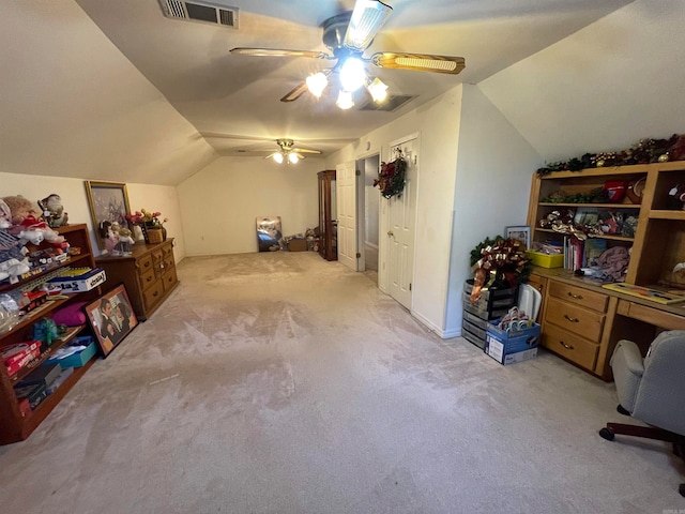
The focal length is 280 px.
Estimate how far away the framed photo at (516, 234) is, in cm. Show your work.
Edge pixels: (504, 236), (530, 236)
Physical size ≈ 26.6 cm
Apparent size = 530 − 504 = 26 px
Distance = focal length × physical size ÷ apparent size = 280 × 26.6 ÷ 26 = 286.5 cm
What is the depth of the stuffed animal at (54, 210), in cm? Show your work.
Edge pixels: (48, 195), (61, 226)
Physical size ≈ 28.3 cm
Apparent size = √((61 − 48)² + (226 − 195)²) = 34 px
Distance = focal length × physical size ÷ apparent size = 280 × 28.3 ÷ 34 = 233.1 cm
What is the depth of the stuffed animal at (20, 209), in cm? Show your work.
Edge pixels: (6, 196), (20, 223)
Physical size ≈ 21.3 cm
Apparent size = √((20 − 6)² + (223 − 196)²) = 30 px
Distance = focal length × physical size ÷ apparent size = 280 × 21.3 ÷ 30 = 198.8 cm
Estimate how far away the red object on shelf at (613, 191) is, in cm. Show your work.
Edge pixels: (615, 180), (615, 203)
Physical size ≈ 18.2 cm
Apparent size = 203 − 180 = 23 px
Distance = focal length × physical size ÷ apparent size = 280 × 18.2 ÷ 23 = 221.6 cm
